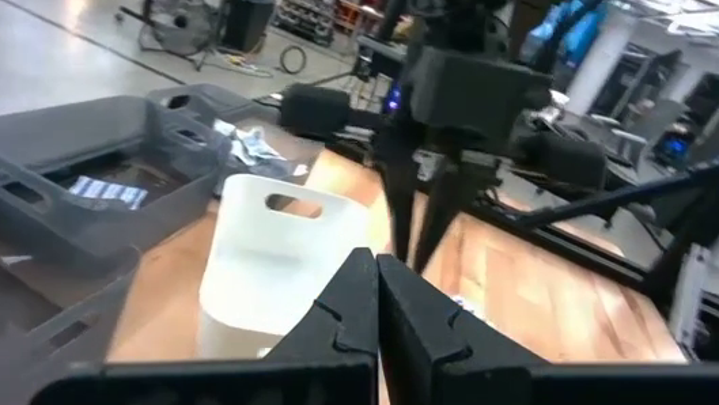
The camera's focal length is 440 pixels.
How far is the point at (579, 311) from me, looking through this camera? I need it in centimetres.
Approx. 64.7 cm
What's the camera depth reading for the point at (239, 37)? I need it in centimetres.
Approx. 395.5 cm
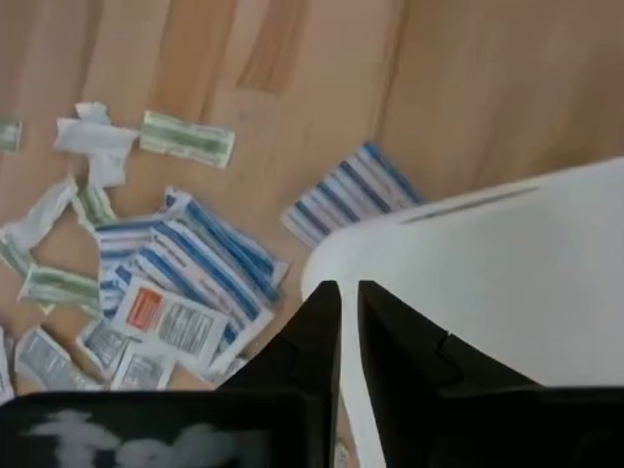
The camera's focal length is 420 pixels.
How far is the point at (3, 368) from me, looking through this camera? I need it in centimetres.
Approx. 25.7 cm
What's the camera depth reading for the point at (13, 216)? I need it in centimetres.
Approx. 26.7 cm
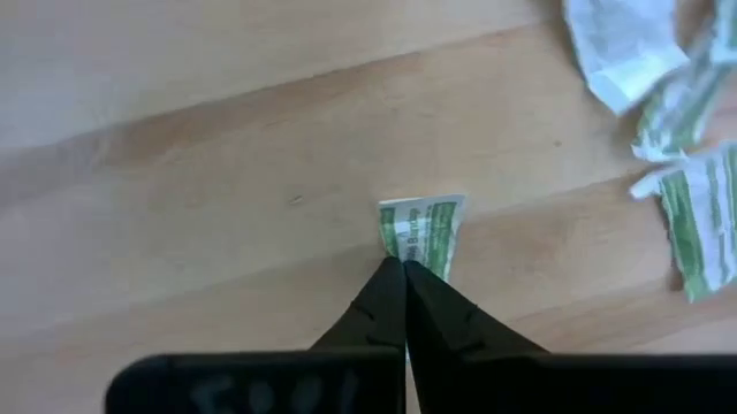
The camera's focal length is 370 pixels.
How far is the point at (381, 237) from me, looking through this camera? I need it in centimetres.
Approx. 10.8 cm
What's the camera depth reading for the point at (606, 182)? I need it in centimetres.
Approx. 11.2 cm
